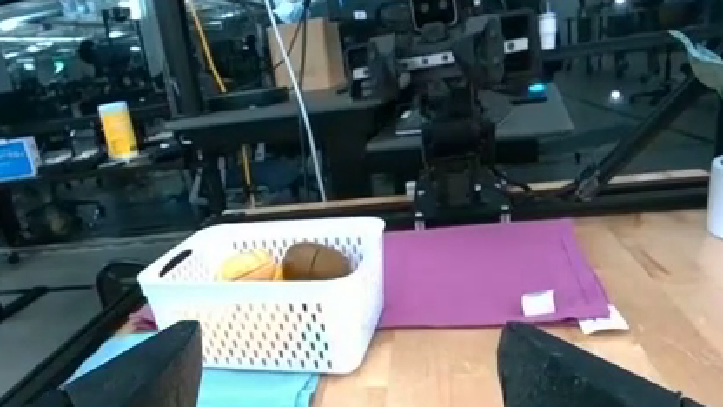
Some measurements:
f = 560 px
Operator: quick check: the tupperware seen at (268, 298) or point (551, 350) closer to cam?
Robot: point (551, 350)
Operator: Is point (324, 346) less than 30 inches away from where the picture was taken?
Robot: yes
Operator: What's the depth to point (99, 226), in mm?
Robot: 3717 millimeters
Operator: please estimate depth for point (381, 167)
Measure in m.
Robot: 1.073 meters
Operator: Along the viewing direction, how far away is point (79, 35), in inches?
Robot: 128.4 inches
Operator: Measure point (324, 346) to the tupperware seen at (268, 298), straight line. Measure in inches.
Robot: 2.2 inches
